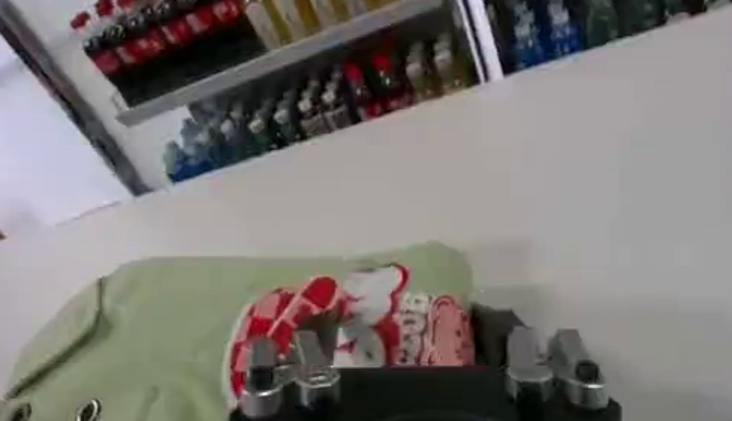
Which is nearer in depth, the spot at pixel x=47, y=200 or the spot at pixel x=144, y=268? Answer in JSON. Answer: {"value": "spot at pixel x=144, y=268"}
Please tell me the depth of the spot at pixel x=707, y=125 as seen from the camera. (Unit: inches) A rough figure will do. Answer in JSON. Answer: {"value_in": 11}
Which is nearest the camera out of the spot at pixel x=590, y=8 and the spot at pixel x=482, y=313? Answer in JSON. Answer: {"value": "spot at pixel x=482, y=313"}
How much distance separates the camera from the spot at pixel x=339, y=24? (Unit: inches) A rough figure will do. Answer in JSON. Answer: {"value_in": 44}
